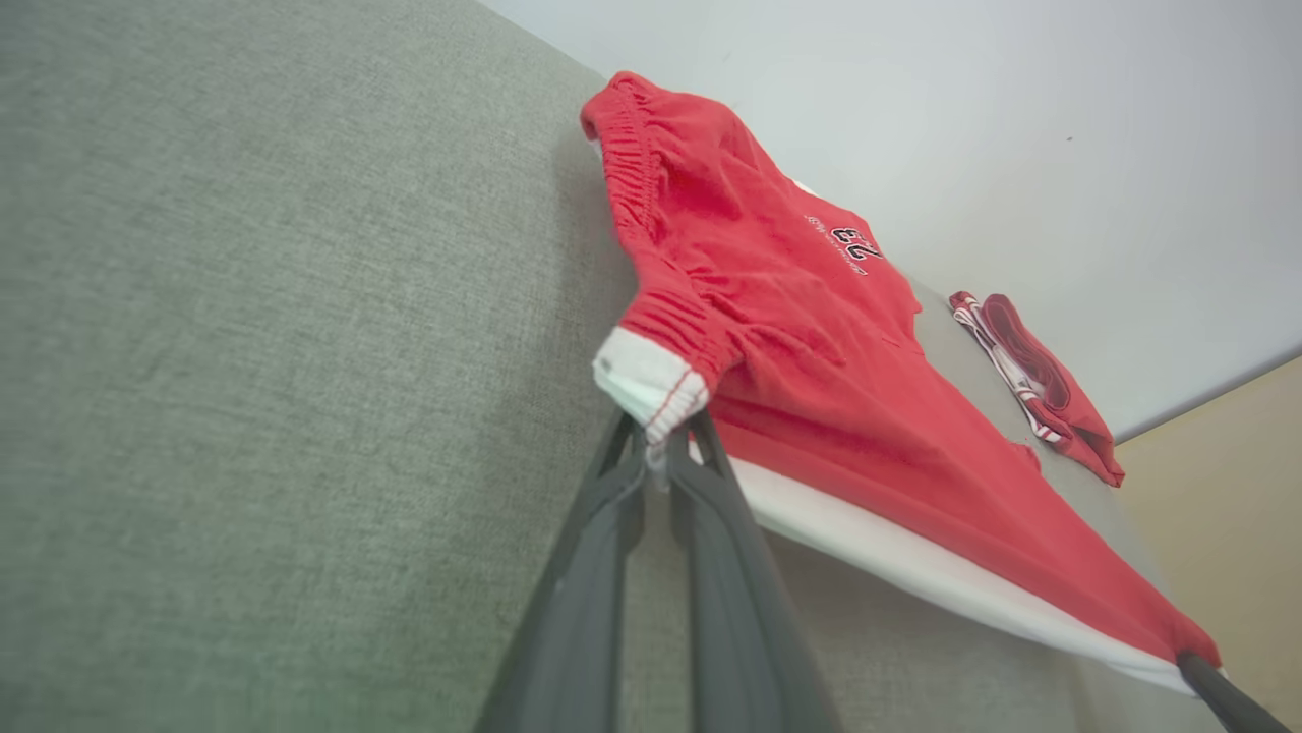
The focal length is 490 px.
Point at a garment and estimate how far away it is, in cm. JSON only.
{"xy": [1069, 426], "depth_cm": 41.8}
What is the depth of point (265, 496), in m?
0.106
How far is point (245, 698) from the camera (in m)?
0.088
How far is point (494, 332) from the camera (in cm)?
15.6
